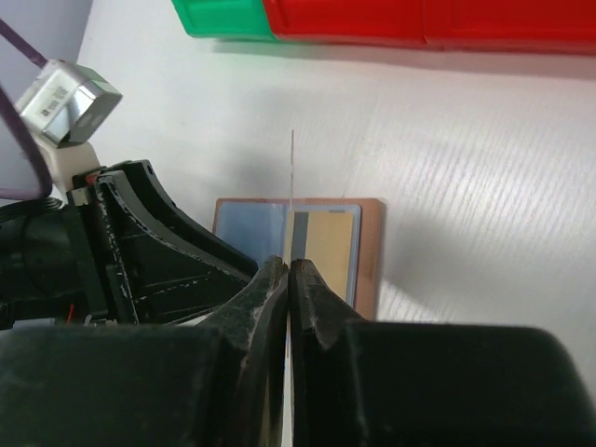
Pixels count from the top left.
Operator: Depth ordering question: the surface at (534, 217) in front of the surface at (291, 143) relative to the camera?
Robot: yes
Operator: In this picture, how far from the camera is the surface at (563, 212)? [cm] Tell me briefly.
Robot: It's about 17.2cm away.
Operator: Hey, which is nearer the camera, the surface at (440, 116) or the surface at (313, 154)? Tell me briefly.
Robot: Pretty sure it's the surface at (440, 116).
